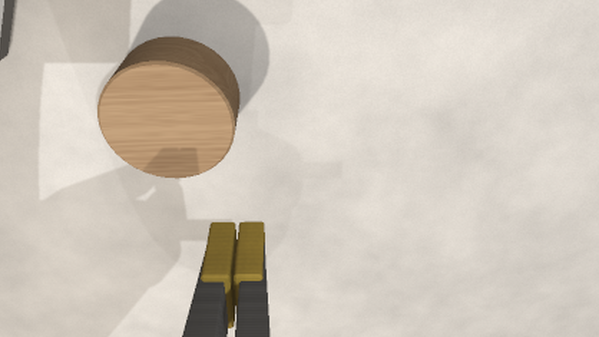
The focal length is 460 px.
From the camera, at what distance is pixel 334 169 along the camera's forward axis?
9.56 inches

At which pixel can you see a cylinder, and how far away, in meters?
(171, 108), 0.186 meters

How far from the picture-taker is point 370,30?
0.199 m

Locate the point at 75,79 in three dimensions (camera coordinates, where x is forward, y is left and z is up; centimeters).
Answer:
(20.8, 10.3, 4.1)

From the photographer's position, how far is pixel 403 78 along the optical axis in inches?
8.38

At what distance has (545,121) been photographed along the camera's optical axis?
9.02 inches

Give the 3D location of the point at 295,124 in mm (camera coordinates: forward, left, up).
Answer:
(226, 2, 22)

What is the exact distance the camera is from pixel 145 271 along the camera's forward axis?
284mm

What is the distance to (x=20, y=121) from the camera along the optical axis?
0.220m

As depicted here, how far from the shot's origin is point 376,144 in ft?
0.768

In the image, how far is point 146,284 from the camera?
0.291 meters
